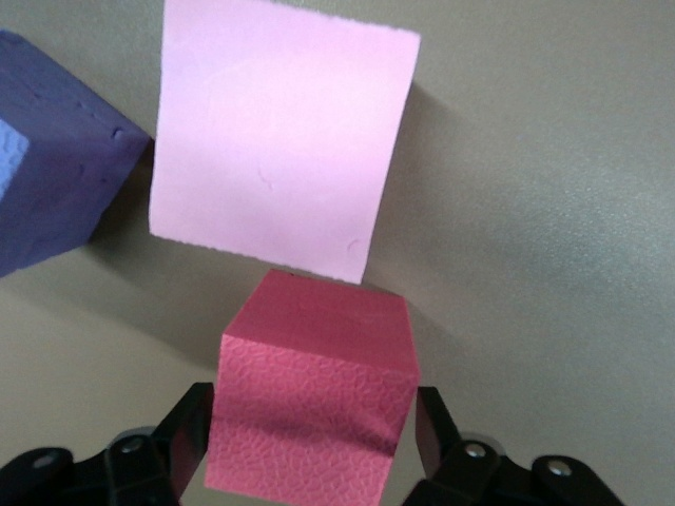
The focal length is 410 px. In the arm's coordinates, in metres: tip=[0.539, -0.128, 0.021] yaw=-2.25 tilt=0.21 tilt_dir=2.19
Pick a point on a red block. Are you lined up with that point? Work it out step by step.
Red block: pixel (316, 407)
Spot straight below the gripper: (315, 411)
Offset right in the image: about 0.006 m
Offset up in the image: about 0.026 m
Image right, in the arm's axes = (cos(yaw), sin(yaw)) = (cos(-2.25), sin(-2.25)) = (-0.628, -0.778)
Image up, in the arm's axes = (-sin(yaw), cos(yaw)) = (0.778, -0.628)
Move = offset right * image right + offset up * image up = 0.006 * (-0.628, -0.778) + 0.026 * (0.778, -0.628) = (0.016, -0.021) m
New position = tip + move = (0.539, -0.128) + (0.016, -0.021) = (0.555, -0.149) m
Length of the move = sqrt(0.016^2 + (-0.021)^2) = 0.026 m
Lined up (within 0.02 m)? 0.026 >= 0.02, so no
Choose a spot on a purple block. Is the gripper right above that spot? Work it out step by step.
Purple block: pixel (53, 179)
Spot straight below the gripper: (315, 411)
Offset right in the image: about -0.074 m
Offset up in the image: about 0.095 m
Image right, in the arm's axes = (cos(yaw), sin(yaw)) = (cos(-2.25), sin(-2.25)) = (-0.628, -0.778)
Image up, in the arm's axes = (-sin(yaw), cos(yaw)) = (0.778, -0.628)
Move = offset right * image right + offset up * image up = -0.074 * (-0.628, -0.778) + 0.095 * (0.778, -0.628) = (0.120, -0.002) m
New position = tip + move = (0.539, -0.128) + (0.120, -0.002) = (0.659, -0.130) m
Length of the move = sqrt(0.120^2 + (-0.002)^2) = 0.120 m
Lined up (within 0.02 m)? 0.120 >= 0.02, so no
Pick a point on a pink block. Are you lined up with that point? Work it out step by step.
Pink block: pixel (281, 138)
Spot straight below the gripper: (315, 411)
Offset right in the image: about 0.000 m
Offset up in the image: about 0.105 m
Image right, in the arm's axes = (cos(yaw), sin(yaw)) = (cos(-2.25), sin(-2.25)) = (-0.628, -0.778)
Image up, in the arm's axes = (-sin(yaw), cos(yaw)) = (0.778, -0.628)
Move = offset right * image right + offset up * image up = 0.000 * (-0.628, -0.778) + 0.105 * (0.778, -0.628) = (0.082, -0.066) m
New position = tip + move = (0.539, -0.128) + (0.082, -0.066) = (0.621, -0.194) m
Length of the move = sqrt(0.082^2 + (-0.066)^2) = 0.105 m
Lined up (within 0.02 m)? 0.105 >= 0.02, so no
